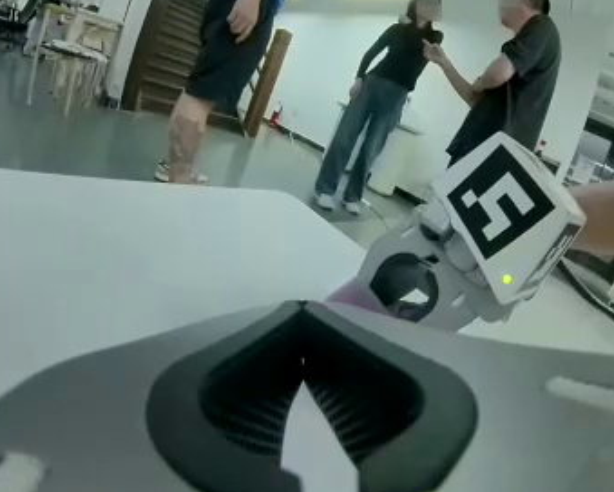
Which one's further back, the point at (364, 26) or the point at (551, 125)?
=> The point at (364, 26)
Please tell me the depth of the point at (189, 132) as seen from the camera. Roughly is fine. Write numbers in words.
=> Eighty-three centimetres
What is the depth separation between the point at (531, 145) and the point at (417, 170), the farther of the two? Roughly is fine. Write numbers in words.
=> Two hundred three centimetres
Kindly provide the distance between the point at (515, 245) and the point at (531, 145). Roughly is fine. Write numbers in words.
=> One hundred ten centimetres
